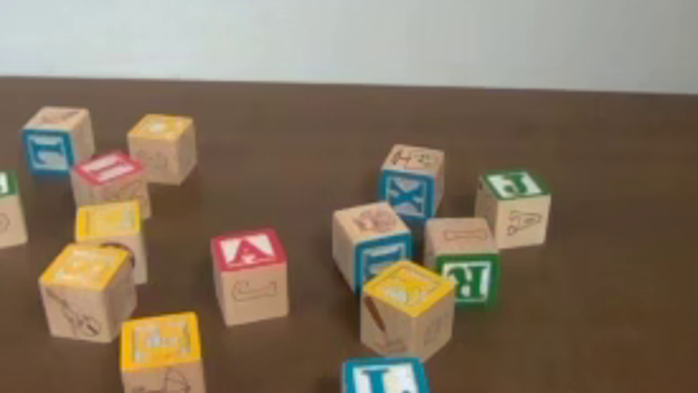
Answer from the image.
The scene depth at pixel <214, 343> is 37.1 centimeters.
The camera's distance to pixel <321, 219> comes out to 46.2 centimeters.
Pixel <295, 206> lies at roughly 47.5 centimeters from the camera.
Seen from the camera, pixel <447, 153> lies further off than pixel <633, 264> by about 10.7 centimeters.
Judging by eye, pixel <52, 97> is 60.5 centimeters from the camera.
Pixel <445, 82> lies at roughly 62.9 centimeters from the camera.
The straight-line distance between pixel <295, 206> and pixel <447, 153> is 11.7 centimeters.
